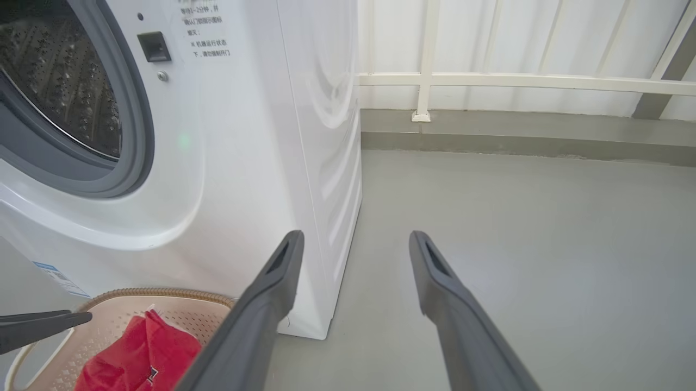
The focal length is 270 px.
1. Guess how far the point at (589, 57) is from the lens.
81.8 centimetres
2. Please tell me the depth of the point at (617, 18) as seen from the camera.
74.3 centimetres
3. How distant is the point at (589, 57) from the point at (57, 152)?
134.1 centimetres
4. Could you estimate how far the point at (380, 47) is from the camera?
88.4 centimetres
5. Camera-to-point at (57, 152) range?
35.7 centimetres
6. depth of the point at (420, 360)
41.2 centimetres
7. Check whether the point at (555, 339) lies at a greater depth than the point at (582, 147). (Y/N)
N
